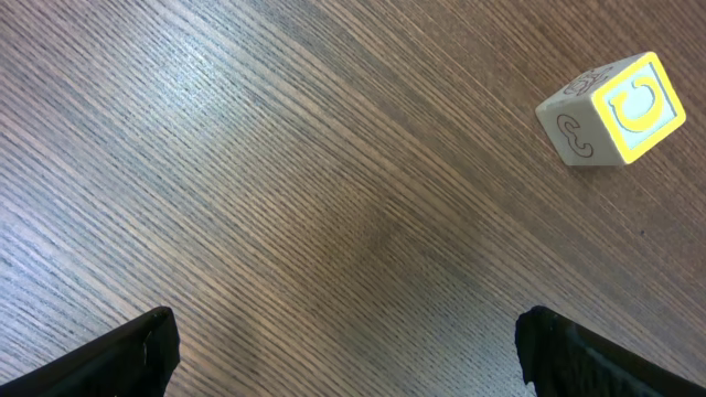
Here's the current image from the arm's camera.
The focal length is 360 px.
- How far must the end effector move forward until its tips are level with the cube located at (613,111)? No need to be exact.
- Depth-wise, along the approach, the cube located at (613,111) lies in front of the fingers by 55 millimeters.
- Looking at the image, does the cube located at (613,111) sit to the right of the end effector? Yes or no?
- Yes
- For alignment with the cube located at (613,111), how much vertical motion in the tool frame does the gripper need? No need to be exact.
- The up/down move of the end effector in its own frame that lines it up with the cube located at (613,111) is 45 millimeters up.
